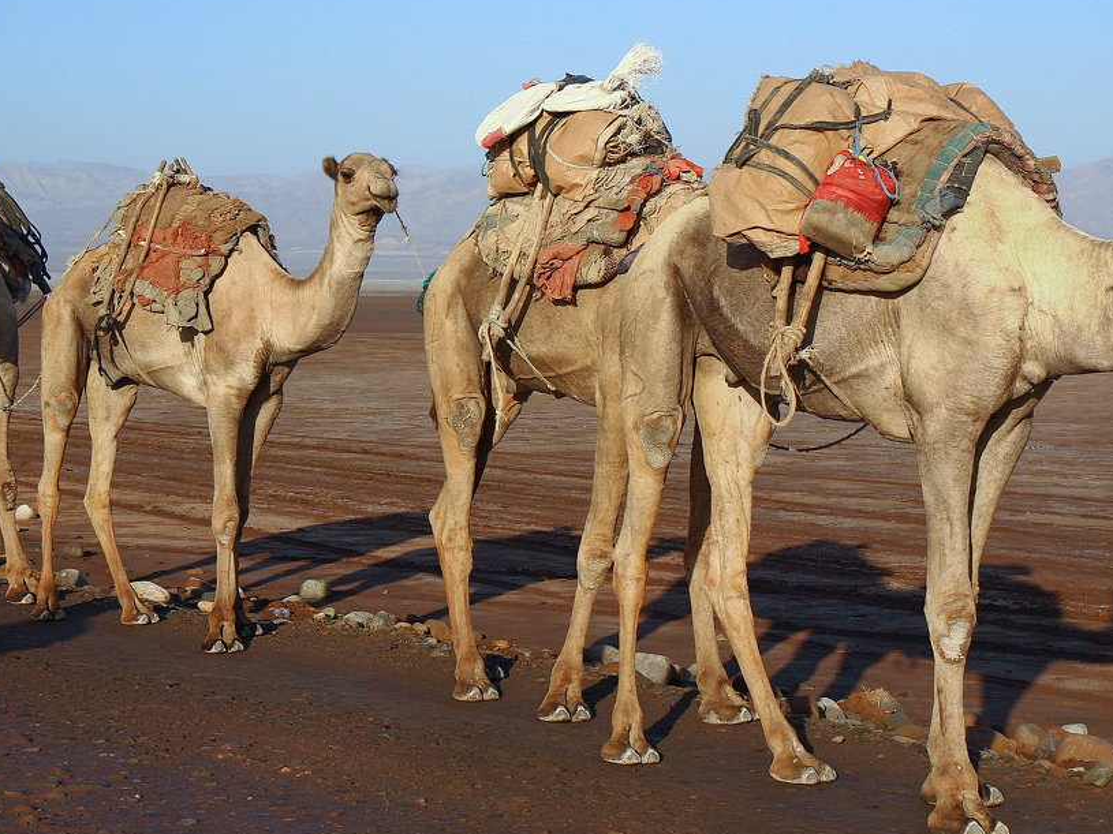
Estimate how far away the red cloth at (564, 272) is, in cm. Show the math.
Endpoints: (561, 242), (561, 303)
True span ≈ 31.9 cm
Span in pixels = 303 - 242 = 61 px
Focal length ≈ 1610 px
Depth = focal length * true span / span in pixels = 1610 * 31.9 / 61 = 842.0 cm
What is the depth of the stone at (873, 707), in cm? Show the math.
Endpoints: (839, 707), (901, 707)
True span ≈ 31.0 cm
Span in pixels = 901 - 839 = 62 px
Depth = focal length * true span / span in pixels = 1610 * 31.0 / 62 = 805.0 cm
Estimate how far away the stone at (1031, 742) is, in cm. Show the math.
Endpoints: (1008, 732), (1059, 746)
True span ≈ 23.6 cm
Span in pixels = sqrt((1059 - 1008)^2 + (746 - 732)^2) = 53 px
Depth = focal length * true span / span in pixels = 1610 * 23.6 / 53 = 716.9 cm
